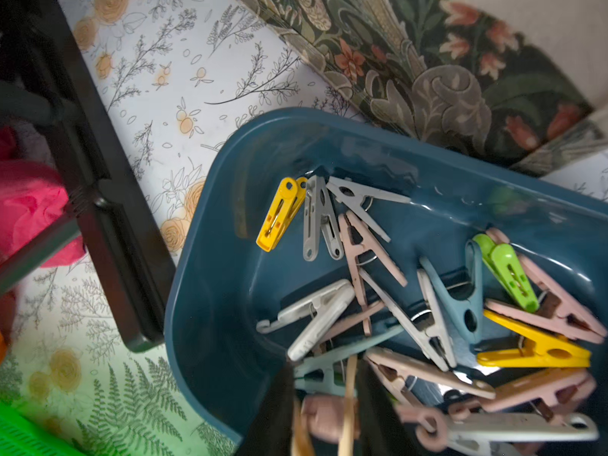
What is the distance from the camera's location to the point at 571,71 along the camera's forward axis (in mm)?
71

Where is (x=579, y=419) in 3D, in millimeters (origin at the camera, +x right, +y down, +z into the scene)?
(149, 97, 126)

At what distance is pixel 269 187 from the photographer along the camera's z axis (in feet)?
0.589

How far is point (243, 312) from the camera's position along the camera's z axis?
0.194 metres

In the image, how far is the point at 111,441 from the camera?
0.249m

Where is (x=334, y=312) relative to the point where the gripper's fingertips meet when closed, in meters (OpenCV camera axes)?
(0.012, -0.001, 0.068)

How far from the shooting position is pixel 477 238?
0.482 feet

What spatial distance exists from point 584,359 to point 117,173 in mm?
344

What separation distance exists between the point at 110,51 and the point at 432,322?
343mm

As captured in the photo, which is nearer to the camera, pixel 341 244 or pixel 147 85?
pixel 341 244

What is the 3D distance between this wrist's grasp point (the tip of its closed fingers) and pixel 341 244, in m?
0.091

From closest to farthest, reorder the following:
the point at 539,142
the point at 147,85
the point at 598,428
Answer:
the point at 539,142
the point at 598,428
the point at 147,85

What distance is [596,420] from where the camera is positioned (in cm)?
12.9

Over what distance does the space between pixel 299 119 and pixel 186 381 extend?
5.75 inches

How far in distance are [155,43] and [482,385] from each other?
35.0 centimetres

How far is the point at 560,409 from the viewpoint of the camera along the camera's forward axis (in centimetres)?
13.1

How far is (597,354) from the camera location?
5.22 inches

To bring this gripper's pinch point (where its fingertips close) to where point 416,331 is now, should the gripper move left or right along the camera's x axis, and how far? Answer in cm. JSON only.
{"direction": "right", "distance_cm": 6.3}

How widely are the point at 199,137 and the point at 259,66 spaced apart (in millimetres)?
73

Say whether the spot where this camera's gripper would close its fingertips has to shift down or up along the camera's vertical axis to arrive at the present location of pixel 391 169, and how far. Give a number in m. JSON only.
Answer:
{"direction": "up", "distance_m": 0.082}

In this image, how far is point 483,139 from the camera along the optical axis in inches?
4.80

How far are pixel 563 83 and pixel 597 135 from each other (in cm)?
1.9

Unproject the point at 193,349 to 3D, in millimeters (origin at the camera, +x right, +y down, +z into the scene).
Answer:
(-65, 68, 158)

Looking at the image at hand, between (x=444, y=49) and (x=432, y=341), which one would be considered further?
(x=432, y=341)

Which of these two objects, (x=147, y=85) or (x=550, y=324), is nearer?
(x=550, y=324)

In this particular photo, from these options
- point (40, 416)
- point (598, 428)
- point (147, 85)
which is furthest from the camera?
point (40, 416)

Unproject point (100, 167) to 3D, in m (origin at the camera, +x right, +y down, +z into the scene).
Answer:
(-0.163, -0.045, 0.218)
